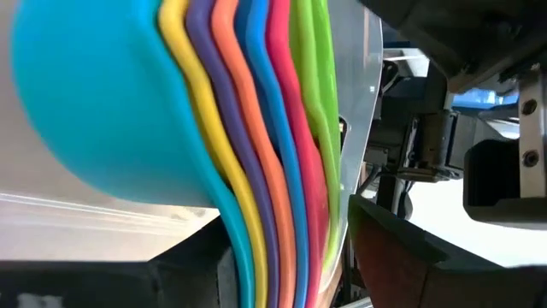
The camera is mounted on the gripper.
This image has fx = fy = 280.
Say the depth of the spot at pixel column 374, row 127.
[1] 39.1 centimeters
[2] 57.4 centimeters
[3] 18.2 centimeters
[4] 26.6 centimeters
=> [1]
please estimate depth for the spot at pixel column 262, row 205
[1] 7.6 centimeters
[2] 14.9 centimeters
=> [1]
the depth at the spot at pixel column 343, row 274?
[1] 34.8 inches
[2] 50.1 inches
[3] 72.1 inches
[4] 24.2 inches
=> [4]
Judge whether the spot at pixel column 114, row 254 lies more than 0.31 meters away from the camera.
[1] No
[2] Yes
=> [1]
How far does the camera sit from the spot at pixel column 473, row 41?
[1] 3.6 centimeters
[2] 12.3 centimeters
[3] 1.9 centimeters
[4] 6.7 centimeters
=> [2]
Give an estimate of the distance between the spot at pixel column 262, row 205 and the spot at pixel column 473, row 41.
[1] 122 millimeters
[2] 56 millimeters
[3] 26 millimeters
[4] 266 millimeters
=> [1]
